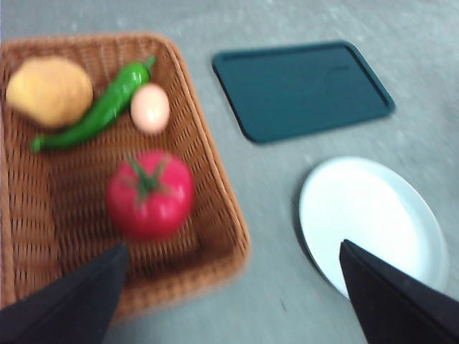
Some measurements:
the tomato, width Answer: about 7.7cm
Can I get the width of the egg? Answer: about 4.2cm
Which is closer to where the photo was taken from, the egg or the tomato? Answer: the tomato
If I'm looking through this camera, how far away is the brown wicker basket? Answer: about 31.5cm
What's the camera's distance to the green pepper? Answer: about 36.1cm
